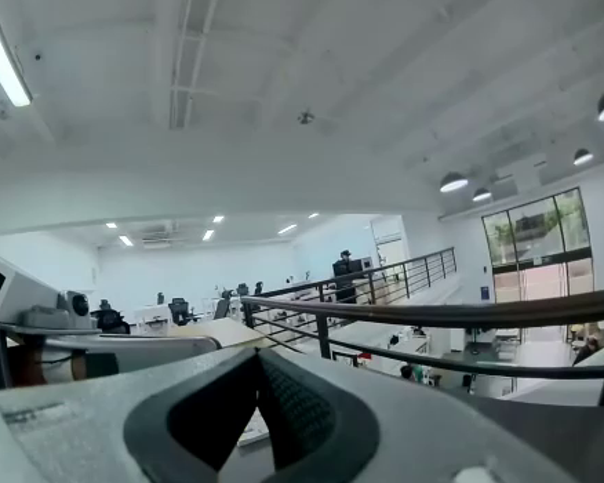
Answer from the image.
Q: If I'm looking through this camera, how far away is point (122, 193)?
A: 1.97m
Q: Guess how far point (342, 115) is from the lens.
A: 3.38m
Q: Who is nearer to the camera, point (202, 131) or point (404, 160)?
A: point (202, 131)
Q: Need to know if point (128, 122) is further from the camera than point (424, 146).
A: no
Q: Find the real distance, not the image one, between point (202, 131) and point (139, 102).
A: 0.95m
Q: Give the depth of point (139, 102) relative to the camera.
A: 1.79m
